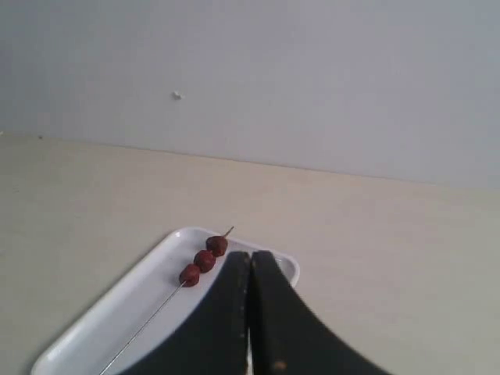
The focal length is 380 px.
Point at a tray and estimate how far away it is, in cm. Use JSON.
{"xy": [70, 336], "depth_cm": 41.7}
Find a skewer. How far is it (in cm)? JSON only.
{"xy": [189, 275], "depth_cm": 45.9}
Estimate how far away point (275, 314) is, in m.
0.081
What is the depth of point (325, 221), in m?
0.551
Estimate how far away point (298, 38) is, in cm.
55.1
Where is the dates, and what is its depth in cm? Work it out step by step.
Position in the image: (205, 259)
Endpoints: (198, 252), (211, 268)
Span in pixels = sqrt((211 - 198)**2 + (268 - 252)**2) = 21 px
True span ~ 2.6 cm
Depth = focal length * true span / span in pixels = 380 * 2.6 / 21 = 47.0 cm
